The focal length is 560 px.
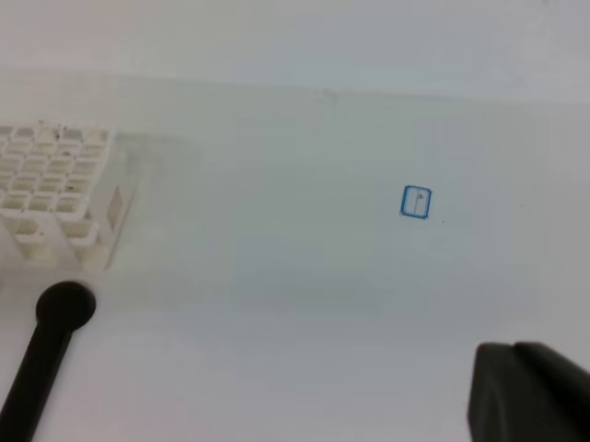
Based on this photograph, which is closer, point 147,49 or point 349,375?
point 349,375

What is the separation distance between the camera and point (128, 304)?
0.428 meters

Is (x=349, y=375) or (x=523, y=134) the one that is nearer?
(x=349, y=375)

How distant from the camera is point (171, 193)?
497mm

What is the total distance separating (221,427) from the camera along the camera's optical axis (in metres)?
0.377

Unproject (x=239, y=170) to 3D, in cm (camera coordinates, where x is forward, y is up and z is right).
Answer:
(51.9, 6.2, -4.2)

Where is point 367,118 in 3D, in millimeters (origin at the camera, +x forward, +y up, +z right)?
(573, 122, 84)

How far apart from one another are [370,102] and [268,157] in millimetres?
134

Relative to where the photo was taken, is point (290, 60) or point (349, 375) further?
point (290, 60)

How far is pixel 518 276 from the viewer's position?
1.534 ft

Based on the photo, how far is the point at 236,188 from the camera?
19.94 inches

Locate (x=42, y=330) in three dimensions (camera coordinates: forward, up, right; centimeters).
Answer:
(40.6, -6.7, -17.4)

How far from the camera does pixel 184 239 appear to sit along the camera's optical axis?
0.468 meters

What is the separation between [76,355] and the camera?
39.9cm

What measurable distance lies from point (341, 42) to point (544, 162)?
228 mm

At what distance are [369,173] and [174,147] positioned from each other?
18.5cm

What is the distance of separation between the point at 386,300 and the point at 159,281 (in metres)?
0.181

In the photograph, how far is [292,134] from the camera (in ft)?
1.814

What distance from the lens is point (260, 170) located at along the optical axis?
0.521 meters

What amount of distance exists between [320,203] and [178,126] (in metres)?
0.164

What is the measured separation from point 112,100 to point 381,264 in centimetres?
31.4
